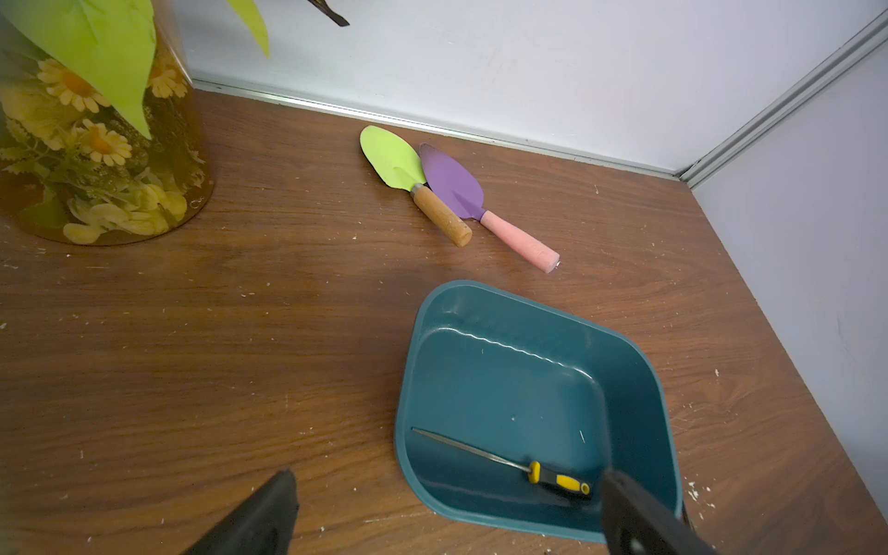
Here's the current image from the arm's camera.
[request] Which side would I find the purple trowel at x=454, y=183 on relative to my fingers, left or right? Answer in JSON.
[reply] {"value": "right"}
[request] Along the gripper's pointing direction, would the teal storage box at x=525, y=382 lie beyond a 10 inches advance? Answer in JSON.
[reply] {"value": false}
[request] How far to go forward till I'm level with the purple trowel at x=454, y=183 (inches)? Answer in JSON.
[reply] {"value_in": 14.0}
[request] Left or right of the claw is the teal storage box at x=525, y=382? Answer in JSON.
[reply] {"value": "right"}
